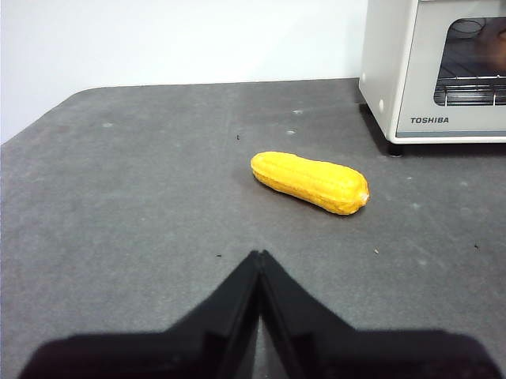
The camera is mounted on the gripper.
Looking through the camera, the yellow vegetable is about 33.2 cm away.
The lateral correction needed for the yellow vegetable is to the right.
